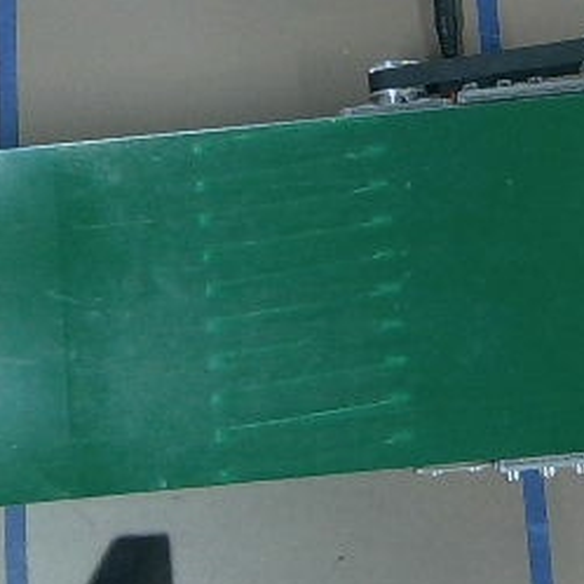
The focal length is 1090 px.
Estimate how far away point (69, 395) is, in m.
0.440
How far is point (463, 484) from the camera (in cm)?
50.3
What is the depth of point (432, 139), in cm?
45.5
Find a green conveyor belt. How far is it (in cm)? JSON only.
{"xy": [397, 289], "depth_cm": 44.6}
